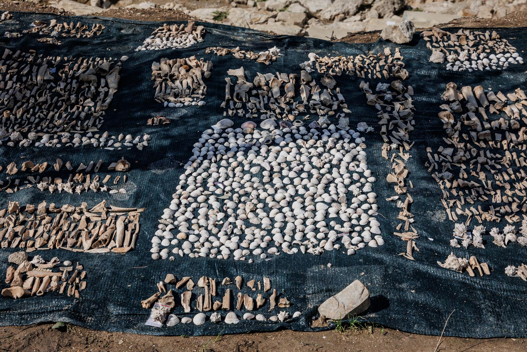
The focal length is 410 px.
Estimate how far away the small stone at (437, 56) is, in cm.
535.5
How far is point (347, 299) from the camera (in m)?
2.918
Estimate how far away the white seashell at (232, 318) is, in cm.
297.1
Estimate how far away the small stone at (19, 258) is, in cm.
334.4
